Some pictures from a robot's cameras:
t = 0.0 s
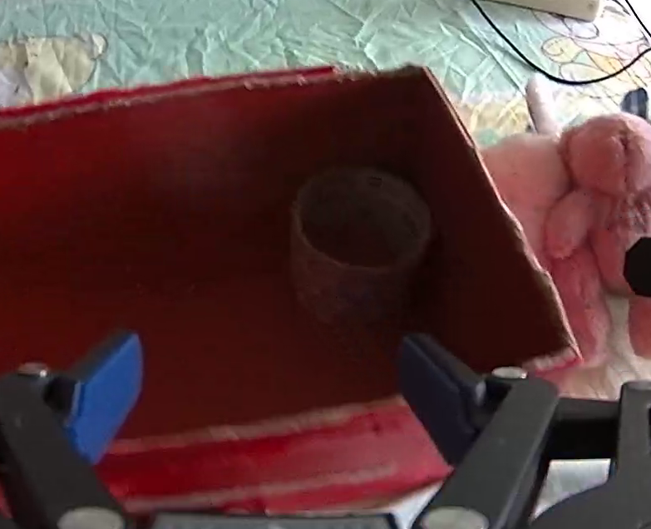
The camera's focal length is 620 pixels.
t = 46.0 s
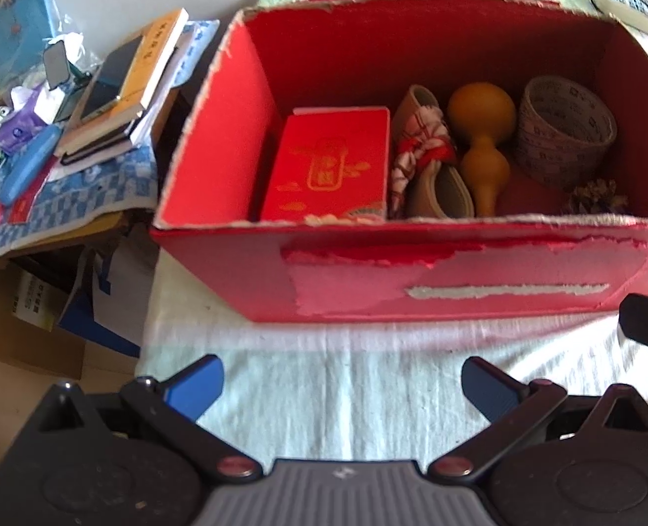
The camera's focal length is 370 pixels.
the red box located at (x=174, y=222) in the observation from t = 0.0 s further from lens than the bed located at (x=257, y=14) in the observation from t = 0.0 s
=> no
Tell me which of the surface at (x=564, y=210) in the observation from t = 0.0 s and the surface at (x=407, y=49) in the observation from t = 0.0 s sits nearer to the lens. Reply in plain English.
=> Of the surface at (x=564, y=210) in the observation from t = 0.0 s and the surface at (x=407, y=49) in the observation from t = 0.0 s, the lower depth value goes to the surface at (x=564, y=210) in the observation from t = 0.0 s.
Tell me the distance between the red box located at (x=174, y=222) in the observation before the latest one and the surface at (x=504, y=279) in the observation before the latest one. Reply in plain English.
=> The actual distance between the red box located at (x=174, y=222) in the observation before the latest one and the surface at (x=504, y=279) in the observation before the latest one is close to 20.7 cm.
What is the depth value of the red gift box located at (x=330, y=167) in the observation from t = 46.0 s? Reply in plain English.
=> The camera is separated from the red gift box located at (x=330, y=167) in the observation from t = 46.0 s by 23.9 cm.
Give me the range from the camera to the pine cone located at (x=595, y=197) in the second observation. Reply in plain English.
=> The picture puts the pine cone located at (x=595, y=197) in the second observation at a depth of 20.0 cm.
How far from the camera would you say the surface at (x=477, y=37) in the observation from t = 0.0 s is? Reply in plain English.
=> The surface at (x=477, y=37) in the observation from t = 0.0 s lies at roughly 57.1 cm from the camera.
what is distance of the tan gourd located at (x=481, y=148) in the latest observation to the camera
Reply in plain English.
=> From the look of it, the tan gourd located at (x=481, y=148) in the latest observation is 24.0 cm from the camera.
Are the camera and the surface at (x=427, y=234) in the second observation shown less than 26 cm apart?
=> yes
